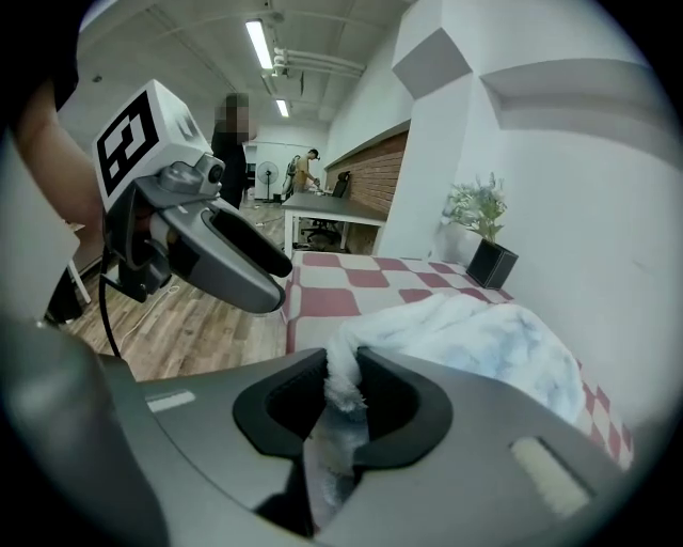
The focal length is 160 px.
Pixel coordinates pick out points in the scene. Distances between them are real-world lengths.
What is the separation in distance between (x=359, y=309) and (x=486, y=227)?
0.43 m

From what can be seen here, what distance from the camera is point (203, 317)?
40.33 inches

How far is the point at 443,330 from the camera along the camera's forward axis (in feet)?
0.38

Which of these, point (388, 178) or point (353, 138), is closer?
point (388, 178)

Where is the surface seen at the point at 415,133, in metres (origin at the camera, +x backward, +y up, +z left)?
(-0.615, 0.674, -0.358)

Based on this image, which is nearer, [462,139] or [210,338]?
[462,139]

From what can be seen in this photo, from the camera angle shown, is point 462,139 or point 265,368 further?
point 462,139

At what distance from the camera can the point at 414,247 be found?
2.159 feet

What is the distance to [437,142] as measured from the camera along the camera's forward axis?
493 mm

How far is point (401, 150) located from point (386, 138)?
11.29 inches

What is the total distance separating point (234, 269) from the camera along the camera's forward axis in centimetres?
8.6

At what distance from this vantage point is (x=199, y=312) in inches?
41.46

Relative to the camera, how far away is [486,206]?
0.997 feet

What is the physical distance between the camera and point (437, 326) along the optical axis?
11.7cm

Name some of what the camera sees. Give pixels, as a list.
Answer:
- towel (480, 337)

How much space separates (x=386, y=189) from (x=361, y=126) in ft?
3.44

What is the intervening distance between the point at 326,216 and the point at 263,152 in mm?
5438

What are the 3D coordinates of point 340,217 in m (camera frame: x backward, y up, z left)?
(-1.119, 0.370, 0.018)
